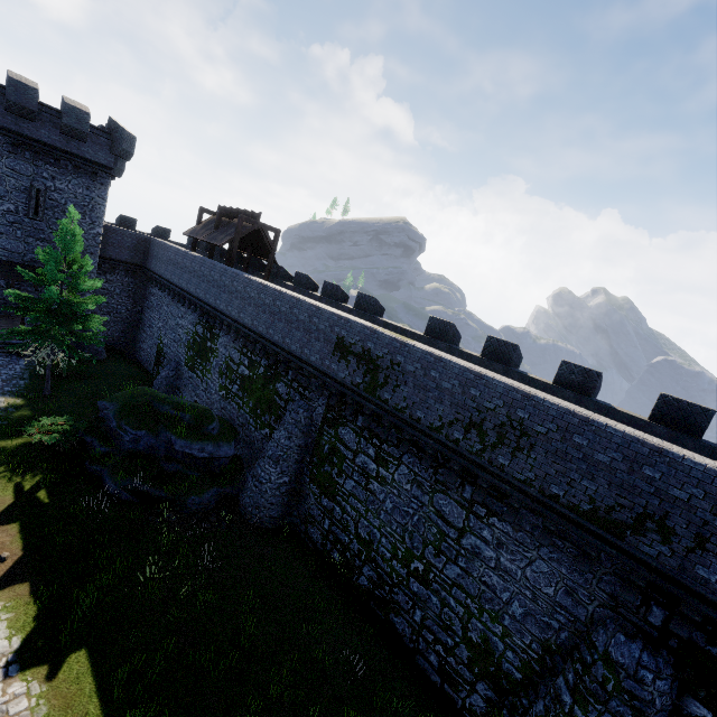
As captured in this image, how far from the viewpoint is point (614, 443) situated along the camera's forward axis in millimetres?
8703

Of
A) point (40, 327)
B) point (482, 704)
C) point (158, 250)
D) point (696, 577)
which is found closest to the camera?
point (696, 577)

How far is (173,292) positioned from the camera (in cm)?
2752

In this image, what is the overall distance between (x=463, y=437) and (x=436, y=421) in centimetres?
102

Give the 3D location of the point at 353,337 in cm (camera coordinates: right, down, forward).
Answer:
(-20, -84, 1451)

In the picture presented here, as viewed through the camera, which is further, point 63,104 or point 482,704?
point 63,104

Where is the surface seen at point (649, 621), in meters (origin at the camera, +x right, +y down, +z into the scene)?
(6.89, 6.23, 8.50)

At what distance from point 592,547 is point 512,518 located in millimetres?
2013

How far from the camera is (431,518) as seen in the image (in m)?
12.4

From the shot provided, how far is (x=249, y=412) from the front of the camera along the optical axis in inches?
791

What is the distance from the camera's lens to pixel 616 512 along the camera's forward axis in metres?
8.61

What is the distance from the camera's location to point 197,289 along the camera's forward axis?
23969mm

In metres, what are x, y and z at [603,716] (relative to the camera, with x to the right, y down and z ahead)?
(5.51, 8.06, 8.07)

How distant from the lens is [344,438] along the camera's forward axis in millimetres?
15242

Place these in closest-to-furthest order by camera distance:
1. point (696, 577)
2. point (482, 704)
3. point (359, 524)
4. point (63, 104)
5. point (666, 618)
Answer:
point (696, 577)
point (666, 618)
point (482, 704)
point (359, 524)
point (63, 104)

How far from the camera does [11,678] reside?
884 cm

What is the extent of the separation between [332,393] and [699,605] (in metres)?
12.3

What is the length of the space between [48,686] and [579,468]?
14411mm

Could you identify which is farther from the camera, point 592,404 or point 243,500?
point 243,500

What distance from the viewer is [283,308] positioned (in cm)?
1764

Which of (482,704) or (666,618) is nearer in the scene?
(666,618)

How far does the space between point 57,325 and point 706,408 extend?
2806 cm

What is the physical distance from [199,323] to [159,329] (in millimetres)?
7144
